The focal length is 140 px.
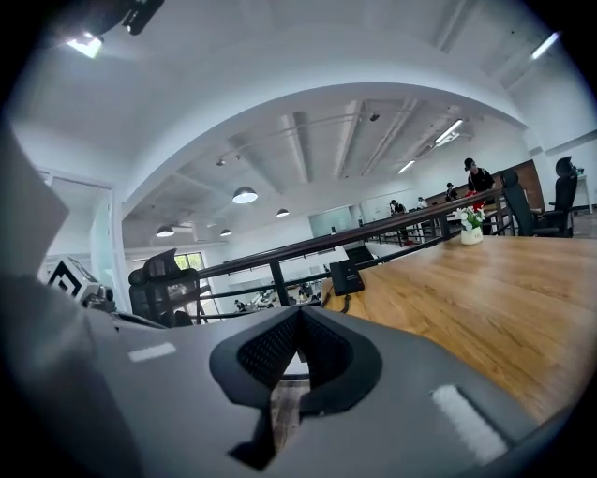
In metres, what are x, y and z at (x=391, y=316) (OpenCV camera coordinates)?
(0.245, 0.207, 0.312)

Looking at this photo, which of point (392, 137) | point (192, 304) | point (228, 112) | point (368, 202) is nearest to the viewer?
point (192, 304)

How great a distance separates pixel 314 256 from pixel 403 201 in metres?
4.984

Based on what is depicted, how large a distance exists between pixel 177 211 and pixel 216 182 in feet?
7.027

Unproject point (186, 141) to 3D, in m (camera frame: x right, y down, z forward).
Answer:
(-1.098, -0.934, 1.005)

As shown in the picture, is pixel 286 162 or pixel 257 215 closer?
pixel 286 162

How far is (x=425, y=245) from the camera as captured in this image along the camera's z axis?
841 millimetres

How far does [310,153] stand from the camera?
4151 millimetres

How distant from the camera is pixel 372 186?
5.980 metres

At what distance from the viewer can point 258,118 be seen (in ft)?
3.379

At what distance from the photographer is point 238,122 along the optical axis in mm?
1004

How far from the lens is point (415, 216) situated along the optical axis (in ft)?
2.564

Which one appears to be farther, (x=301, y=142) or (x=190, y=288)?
(x=301, y=142)

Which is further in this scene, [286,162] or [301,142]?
[286,162]

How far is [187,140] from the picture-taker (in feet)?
3.285

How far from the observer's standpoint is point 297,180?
19.112 feet

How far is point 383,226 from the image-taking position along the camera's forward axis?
811 mm

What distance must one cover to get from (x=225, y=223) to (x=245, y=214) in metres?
1.132

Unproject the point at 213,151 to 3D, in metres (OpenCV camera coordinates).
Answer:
(-2.067, -2.101, 2.811)

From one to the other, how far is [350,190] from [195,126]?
638.6cm

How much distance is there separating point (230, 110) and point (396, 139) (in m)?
4.972

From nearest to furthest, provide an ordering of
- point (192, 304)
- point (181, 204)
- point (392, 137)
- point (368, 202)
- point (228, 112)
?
point (192, 304) → point (228, 112) → point (392, 137) → point (181, 204) → point (368, 202)

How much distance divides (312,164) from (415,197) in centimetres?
507.7
